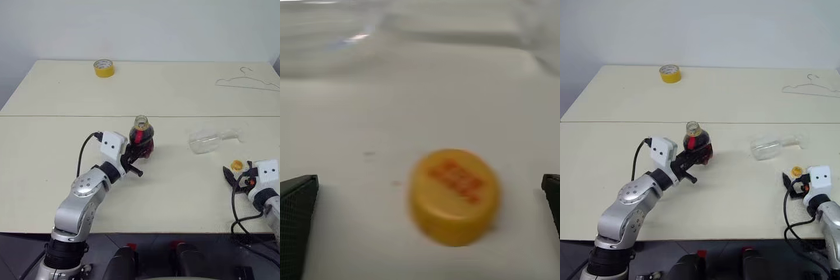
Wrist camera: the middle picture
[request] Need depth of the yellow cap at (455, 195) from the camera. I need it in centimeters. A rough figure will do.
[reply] about 9 cm
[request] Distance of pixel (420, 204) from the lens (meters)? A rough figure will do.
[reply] about 0.09 m
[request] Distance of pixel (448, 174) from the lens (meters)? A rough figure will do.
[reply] about 0.10 m
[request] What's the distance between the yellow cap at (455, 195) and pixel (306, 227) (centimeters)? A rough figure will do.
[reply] about 4 cm
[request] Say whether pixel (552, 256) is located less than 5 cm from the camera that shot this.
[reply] nope
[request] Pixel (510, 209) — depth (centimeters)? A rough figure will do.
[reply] about 10 cm
